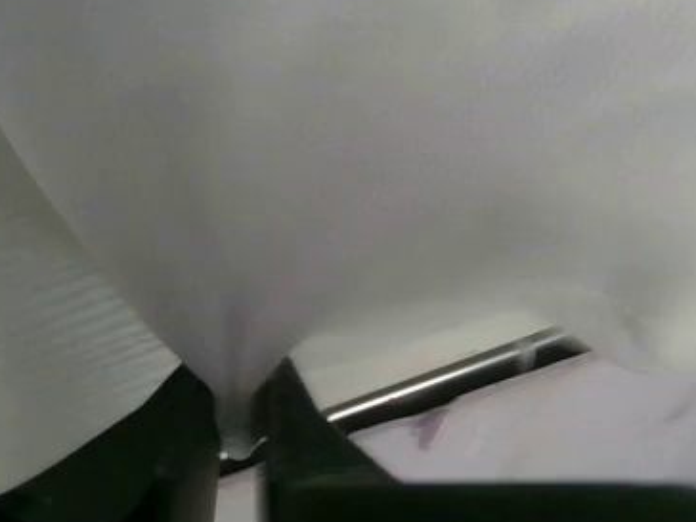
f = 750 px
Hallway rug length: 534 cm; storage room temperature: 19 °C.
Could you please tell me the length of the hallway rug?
534 cm
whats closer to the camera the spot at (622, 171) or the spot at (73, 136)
The spot at (73, 136)
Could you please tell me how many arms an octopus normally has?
An octopus normally has eight arms.
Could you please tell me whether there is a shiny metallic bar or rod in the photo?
Yes, a shiny metallic bar is visible in the lower part of the photo.
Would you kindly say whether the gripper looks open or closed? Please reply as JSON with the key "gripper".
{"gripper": "closed"}
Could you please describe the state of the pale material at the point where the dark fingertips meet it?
Pinched and gathered
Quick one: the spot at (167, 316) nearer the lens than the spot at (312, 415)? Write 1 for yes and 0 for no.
0
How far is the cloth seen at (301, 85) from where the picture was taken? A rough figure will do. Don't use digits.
Four inches
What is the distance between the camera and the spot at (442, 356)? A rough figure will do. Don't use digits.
Seven inches
